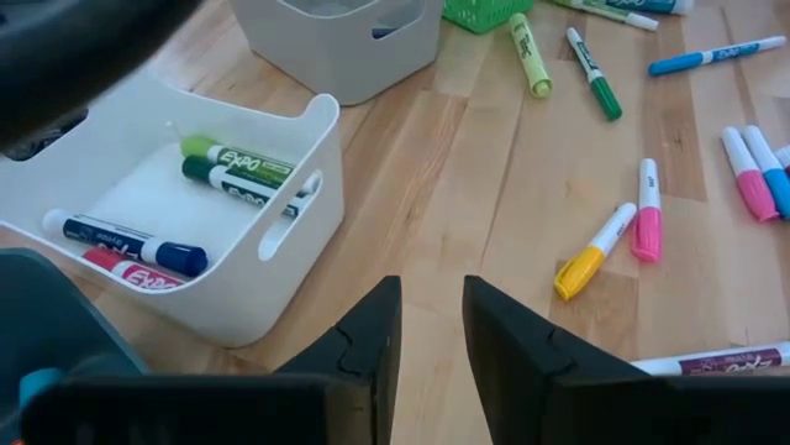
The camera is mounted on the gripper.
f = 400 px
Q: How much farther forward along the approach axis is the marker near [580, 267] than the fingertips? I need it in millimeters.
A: It's 109 millimeters.
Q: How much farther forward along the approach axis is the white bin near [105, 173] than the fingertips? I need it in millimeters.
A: It's 190 millimeters.
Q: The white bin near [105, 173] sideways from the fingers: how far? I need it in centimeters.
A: Roughly 22.6 centimeters left for the white bin near [105, 173].
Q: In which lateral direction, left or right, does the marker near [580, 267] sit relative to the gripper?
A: From what I can see, right.
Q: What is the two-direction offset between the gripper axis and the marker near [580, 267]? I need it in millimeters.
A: The sideways and vertical offset from the gripper's axis to the marker near [580, 267] is 93 millimeters right and 43 millimeters down.
